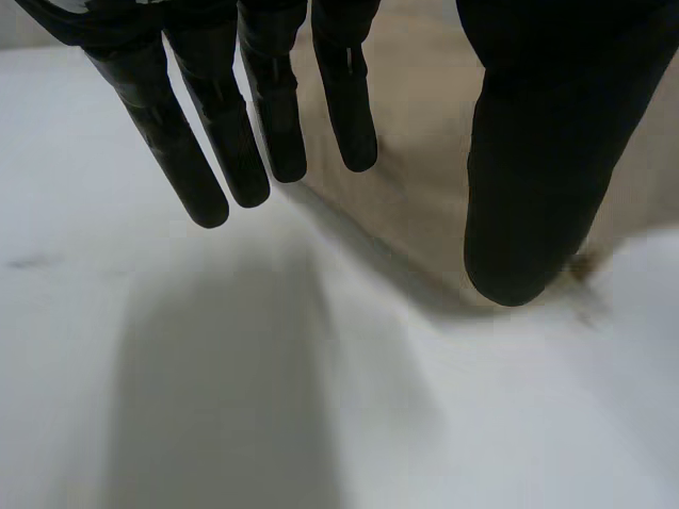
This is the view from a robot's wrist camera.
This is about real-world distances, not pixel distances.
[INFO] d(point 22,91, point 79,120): 15.9 centimetres
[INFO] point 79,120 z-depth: 38.7 centimetres
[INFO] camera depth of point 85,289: 20.4 centimetres
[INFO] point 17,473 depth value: 13.8 centimetres
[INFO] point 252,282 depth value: 20.6 centimetres
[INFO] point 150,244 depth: 23.1 centimetres
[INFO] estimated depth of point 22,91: 47.4 centimetres
